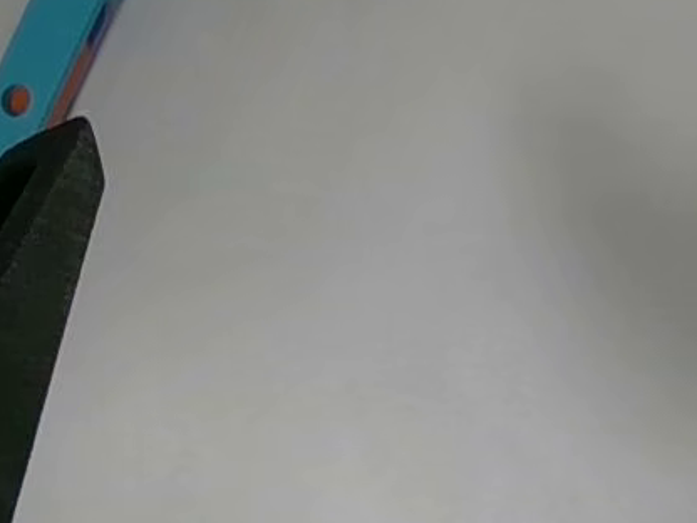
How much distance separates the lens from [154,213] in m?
0.306

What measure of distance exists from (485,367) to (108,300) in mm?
107

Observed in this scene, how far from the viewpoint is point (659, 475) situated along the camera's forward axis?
10.29 inches

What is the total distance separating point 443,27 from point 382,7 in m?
0.018

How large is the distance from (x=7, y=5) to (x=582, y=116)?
0.173 meters

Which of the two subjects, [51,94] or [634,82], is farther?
[51,94]

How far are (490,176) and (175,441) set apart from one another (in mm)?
110

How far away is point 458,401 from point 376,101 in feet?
0.268

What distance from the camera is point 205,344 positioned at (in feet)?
0.980

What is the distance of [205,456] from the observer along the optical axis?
0.296 meters

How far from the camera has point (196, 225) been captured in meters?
0.303

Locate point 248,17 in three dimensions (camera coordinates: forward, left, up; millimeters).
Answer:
(303, 27, 68)

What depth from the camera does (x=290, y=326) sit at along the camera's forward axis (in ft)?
0.958

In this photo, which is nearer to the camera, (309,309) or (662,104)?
(662,104)

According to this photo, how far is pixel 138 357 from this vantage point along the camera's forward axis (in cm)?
30.4

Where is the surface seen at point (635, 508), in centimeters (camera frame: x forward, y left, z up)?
(26.2, -7.0, -5.9)

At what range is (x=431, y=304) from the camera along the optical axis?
28.1 cm

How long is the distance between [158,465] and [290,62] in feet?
0.374

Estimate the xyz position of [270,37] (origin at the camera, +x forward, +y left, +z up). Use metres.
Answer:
(0.301, 0.021, 0.062)

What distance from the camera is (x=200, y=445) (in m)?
0.297
